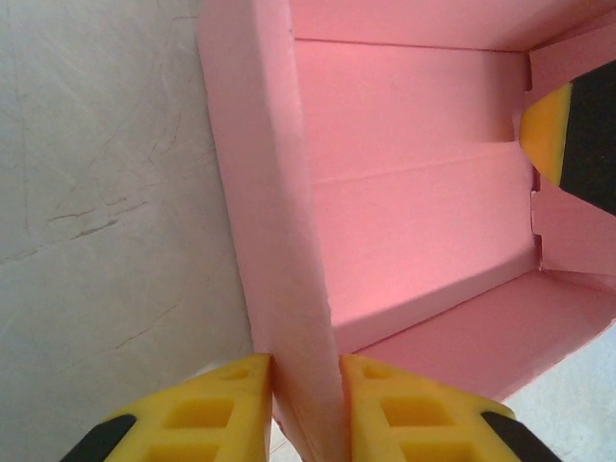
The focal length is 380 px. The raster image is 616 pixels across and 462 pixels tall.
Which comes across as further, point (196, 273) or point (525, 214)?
point (525, 214)

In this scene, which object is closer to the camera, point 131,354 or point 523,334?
point 131,354

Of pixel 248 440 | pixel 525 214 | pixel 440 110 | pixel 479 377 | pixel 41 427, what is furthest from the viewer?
pixel 525 214

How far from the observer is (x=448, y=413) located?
0.064m

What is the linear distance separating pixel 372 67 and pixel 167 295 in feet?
0.310

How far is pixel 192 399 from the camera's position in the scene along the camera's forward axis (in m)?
0.070

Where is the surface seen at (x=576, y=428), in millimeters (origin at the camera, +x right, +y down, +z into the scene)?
(168, 121, 230)

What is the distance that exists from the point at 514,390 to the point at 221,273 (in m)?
0.097

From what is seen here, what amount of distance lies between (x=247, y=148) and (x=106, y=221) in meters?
0.038

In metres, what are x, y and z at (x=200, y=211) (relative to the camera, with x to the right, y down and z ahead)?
(-0.026, -0.005, 0.097)

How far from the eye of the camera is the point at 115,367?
3.45 inches

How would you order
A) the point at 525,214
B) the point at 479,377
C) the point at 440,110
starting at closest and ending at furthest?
1. the point at 479,377
2. the point at 440,110
3. the point at 525,214

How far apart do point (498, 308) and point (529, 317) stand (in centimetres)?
1.2

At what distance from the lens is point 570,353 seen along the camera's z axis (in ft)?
0.439

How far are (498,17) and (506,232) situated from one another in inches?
3.54

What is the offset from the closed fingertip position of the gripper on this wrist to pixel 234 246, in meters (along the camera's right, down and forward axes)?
(-0.019, -0.031, 0.009)

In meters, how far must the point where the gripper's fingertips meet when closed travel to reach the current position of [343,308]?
0.036

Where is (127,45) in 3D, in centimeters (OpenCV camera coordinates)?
(-4.0, -4.3, 8.6)

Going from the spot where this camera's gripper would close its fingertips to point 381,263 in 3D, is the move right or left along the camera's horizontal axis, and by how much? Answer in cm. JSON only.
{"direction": "right", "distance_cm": 2.7}

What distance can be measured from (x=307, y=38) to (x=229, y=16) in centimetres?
4.5

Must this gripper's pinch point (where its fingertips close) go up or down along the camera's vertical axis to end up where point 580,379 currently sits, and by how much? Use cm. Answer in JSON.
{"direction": "down", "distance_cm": 5.5}

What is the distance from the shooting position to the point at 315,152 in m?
0.114

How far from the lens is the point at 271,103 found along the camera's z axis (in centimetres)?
6.4

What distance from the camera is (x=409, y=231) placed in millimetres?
139

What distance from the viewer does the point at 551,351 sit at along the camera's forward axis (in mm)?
131

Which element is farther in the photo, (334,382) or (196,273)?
(196,273)

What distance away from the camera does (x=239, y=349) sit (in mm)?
105
